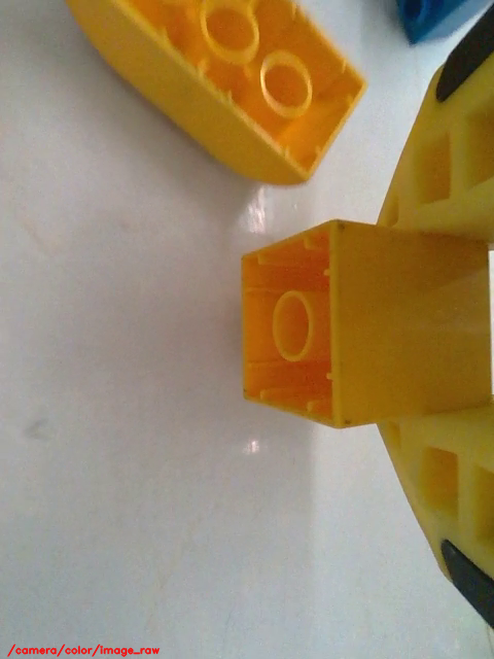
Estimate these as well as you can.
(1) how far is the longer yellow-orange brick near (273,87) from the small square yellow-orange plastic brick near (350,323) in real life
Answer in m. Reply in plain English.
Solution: The direct distance between the small square yellow-orange plastic brick near (350,323) and the longer yellow-orange brick near (273,87) works out to 0.061m.
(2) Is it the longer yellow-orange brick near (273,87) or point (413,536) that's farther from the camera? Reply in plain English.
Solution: When the longer yellow-orange brick near (273,87) and point (413,536) are compared by camera distance, the farther is point (413,536).
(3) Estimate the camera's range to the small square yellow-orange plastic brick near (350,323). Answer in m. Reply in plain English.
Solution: In camera coordinates, the small square yellow-orange plastic brick near (350,323) has a depth of 0.063m.
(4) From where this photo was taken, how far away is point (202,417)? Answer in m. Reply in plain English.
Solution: Measured from the camera, point (202,417) is 0.103m away.
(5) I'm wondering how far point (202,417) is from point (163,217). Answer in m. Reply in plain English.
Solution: The distance of point (163,217) from point (202,417) is about 0.051m.
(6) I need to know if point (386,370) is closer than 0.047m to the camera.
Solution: No.
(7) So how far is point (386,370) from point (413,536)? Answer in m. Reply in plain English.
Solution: Point (386,370) and point (413,536) are 0.096m apart.
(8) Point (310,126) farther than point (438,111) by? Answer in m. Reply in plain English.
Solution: Behind point (438,111), at a greater camera distance, sits point (310,126), by 0.030m.
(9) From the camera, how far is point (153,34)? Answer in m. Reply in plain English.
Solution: In this image, the depth of point (153,34) is roughly 0.076m.
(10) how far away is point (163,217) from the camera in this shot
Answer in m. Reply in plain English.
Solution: The image puts point (163,217) at a depth of 0.100m.
